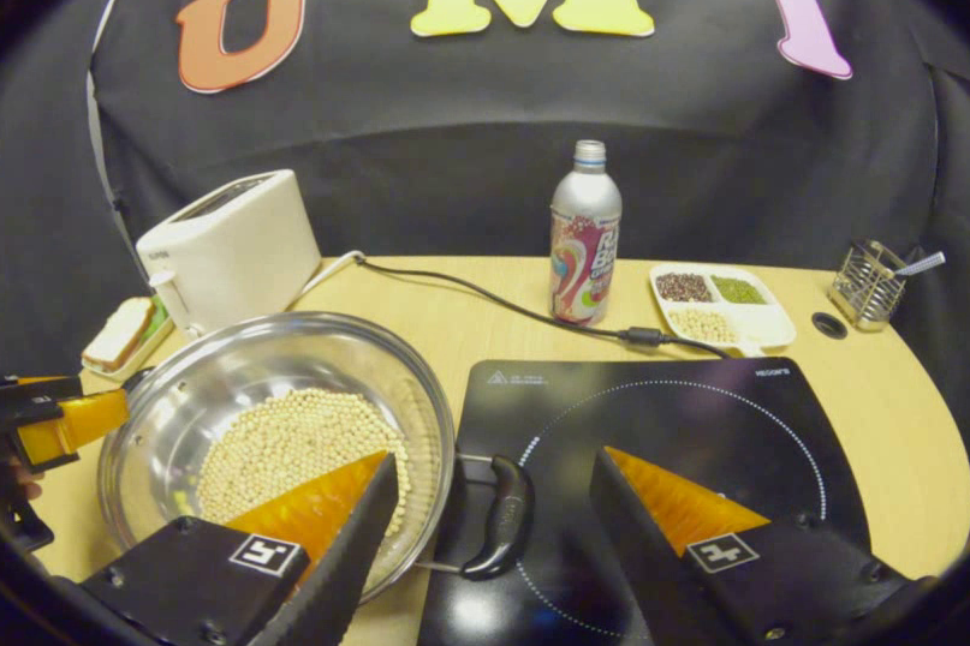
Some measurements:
The induction cooktop at column 678, row 411 is how far from the camera? Answer in a sentence.
From the lens, the induction cooktop at column 678, row 411 is about 23.9 centimetres away.
What's the depth to the bottle at column 584, row 233? Answer in a sentence.
The bottle at column 584, row 233 appears at a camera distance of 34.0 centimetres.
Tell me the width of the bottle at column 584, row 233 in the real world. Answer in a sentence.
In reality, the bottle at column 584, row 233 is 6.4 centimetres wide.
